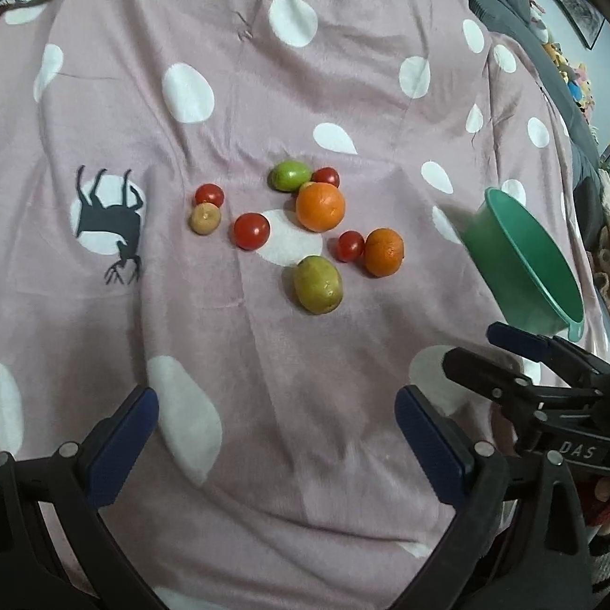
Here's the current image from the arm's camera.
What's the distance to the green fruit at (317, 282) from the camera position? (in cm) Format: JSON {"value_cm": 19.5}
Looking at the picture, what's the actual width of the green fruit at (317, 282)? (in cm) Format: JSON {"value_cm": 3.3}
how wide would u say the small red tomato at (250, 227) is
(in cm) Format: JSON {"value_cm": 2.9}
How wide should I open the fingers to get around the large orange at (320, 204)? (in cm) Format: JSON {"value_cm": 4.4}
